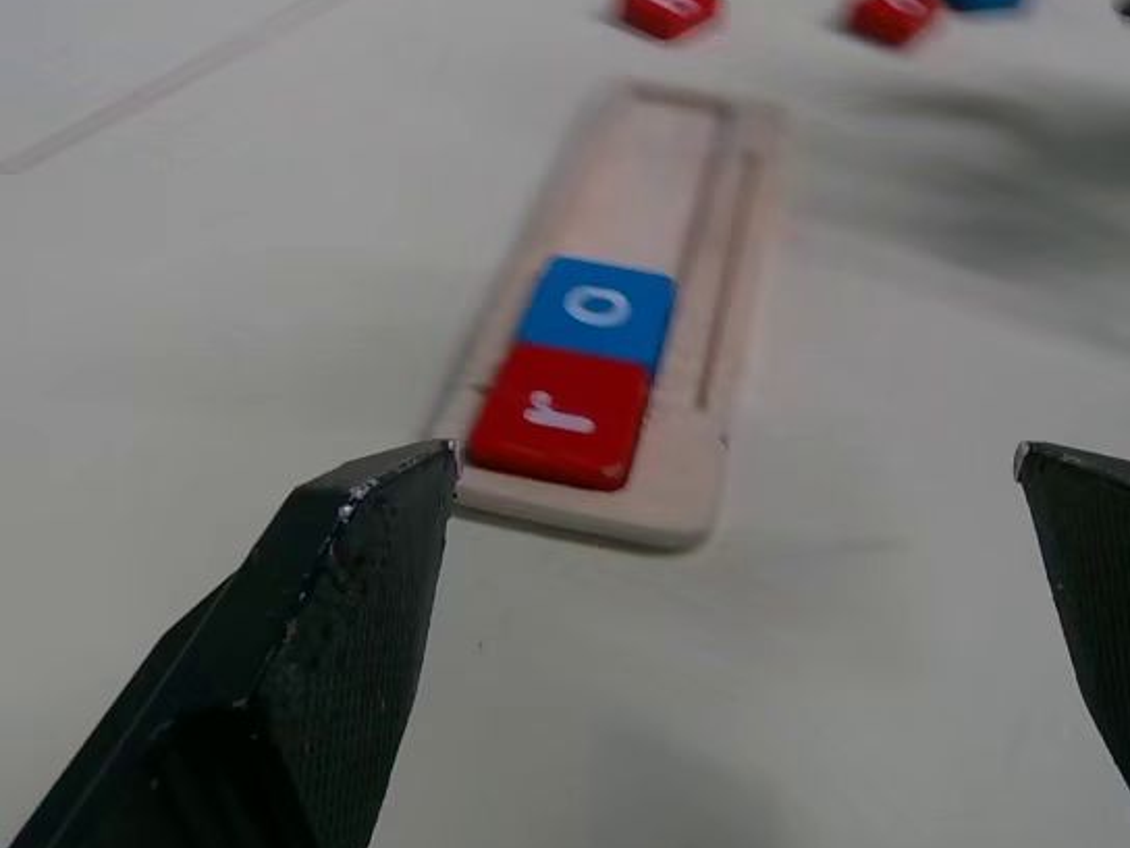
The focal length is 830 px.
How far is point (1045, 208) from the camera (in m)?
0.24
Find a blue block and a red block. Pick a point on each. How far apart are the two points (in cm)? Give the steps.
Blue block: at (597, 308), depth ≈ 18.9 cm
Red block: at (667, 3), depth ≈ 29.7 cm
Difference across the image ≈ 12.6 cm
Depth difference = 29.7 − 18.9 = 10.8 cm
Total distance = √(difference across the image² + depth difference²) = √(12.6² + 10.8²) = 16.6 cm
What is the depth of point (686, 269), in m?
0.21
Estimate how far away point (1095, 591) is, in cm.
8.5
